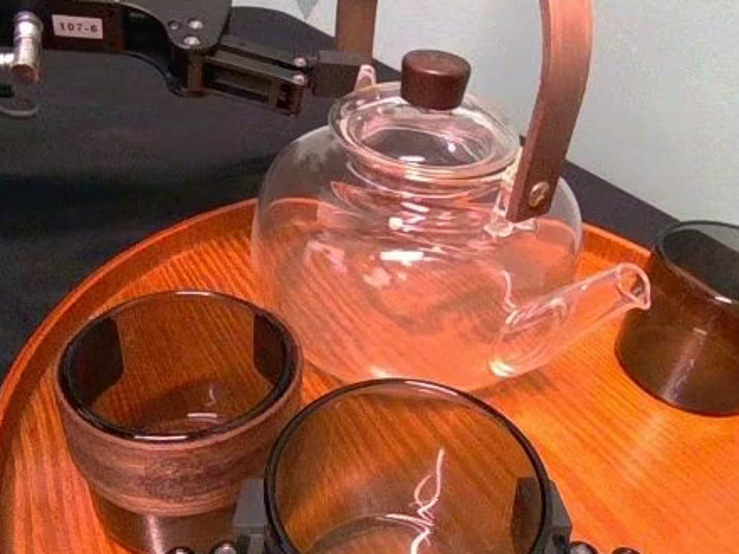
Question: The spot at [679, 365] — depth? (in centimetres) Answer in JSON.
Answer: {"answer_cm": 27.7}

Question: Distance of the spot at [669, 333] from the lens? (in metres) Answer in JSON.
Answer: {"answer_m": 0.277}

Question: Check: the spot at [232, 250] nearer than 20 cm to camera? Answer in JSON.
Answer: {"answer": false}

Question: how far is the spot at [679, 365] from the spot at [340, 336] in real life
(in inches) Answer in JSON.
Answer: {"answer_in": 5.7}

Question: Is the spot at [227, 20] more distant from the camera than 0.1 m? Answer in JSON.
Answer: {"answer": true}

